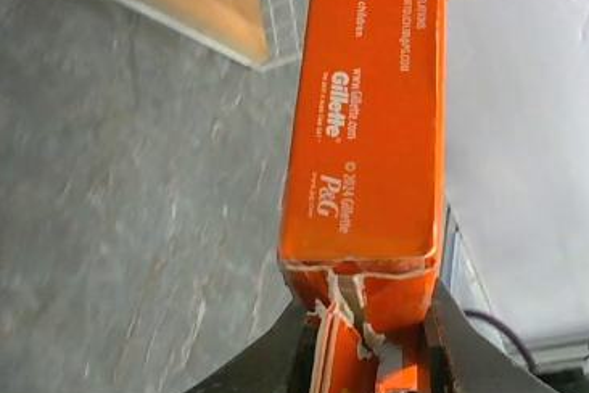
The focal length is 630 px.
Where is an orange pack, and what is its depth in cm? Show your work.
Location: (364, 192)
Endpoints: (302, 67), (443, 80)
Size in pixels = √((443 - 302)² + (80 - 67)²) = 142 px
Actual size ≈ 2.3 cm
Distance from the camera = focal length × actual size / size in pixels = 630 × 2.3 / 142 = 10.2 cm
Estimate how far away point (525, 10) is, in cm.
58.4
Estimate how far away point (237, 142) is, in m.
0.330
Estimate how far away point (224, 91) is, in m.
0.329
